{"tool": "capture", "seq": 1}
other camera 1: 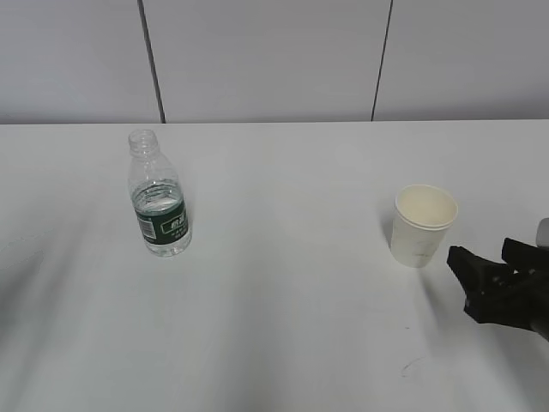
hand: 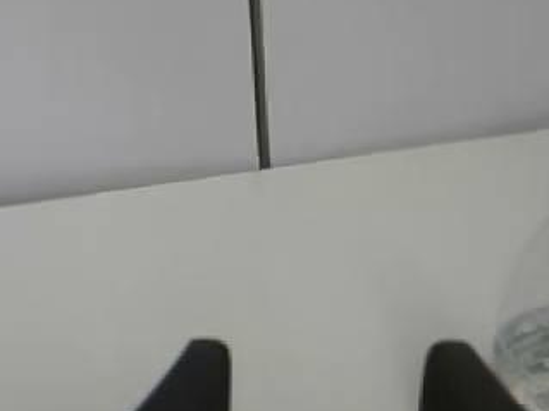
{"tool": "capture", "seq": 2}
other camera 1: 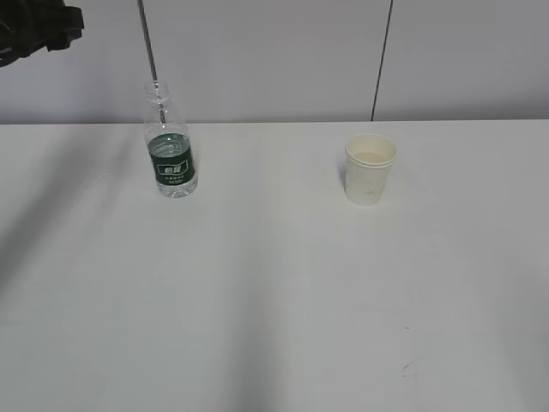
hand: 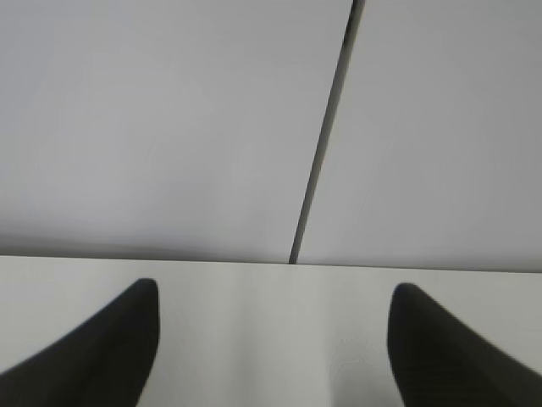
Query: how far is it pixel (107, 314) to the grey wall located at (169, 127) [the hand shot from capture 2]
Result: 0.242 meters
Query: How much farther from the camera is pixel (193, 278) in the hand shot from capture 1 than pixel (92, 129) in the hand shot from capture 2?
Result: 0.172 meters
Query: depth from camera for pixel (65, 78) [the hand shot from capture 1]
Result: 0.542 meters
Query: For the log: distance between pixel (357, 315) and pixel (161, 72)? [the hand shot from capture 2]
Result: 0.287 meters
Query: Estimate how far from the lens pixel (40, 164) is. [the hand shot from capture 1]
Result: 0.574 meters
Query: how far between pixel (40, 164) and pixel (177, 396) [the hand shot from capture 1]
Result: 0.498 meters
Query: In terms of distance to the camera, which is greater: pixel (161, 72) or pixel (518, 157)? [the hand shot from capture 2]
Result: pixel (518, 157)
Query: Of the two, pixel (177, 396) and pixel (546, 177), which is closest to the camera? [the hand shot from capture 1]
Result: pixel (177, 396)
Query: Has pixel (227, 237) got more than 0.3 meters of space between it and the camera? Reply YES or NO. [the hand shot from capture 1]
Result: YES
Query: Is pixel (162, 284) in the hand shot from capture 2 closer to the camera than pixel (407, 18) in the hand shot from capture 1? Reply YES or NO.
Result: YES
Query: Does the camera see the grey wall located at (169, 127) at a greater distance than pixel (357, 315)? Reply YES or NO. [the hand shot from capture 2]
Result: NO
